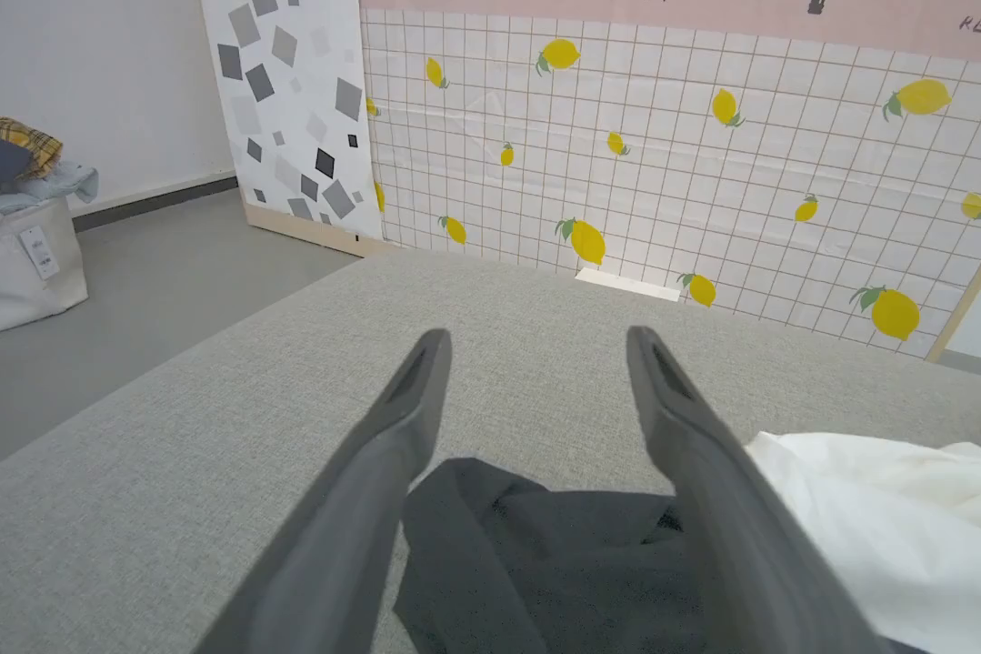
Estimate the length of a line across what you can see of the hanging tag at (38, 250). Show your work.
Real span ≈ 10.6 cm
Edge pixels: (27, 228), (51, 276)
Apparent span = √((51 − 27)² + (276 − 228)²) = 54 px
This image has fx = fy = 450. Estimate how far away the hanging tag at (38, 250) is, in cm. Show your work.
Depth = focal length × real span / apparent span = 450 × 10.6 / 54 = 88.3 cm
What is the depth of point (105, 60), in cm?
121.0
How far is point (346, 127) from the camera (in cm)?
106.1
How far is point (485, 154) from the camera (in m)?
0.955
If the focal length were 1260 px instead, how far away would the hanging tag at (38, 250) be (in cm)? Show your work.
Depth = focal length × real span / apparent span = 1260 × 10.6 / 54 = 247.3 cm
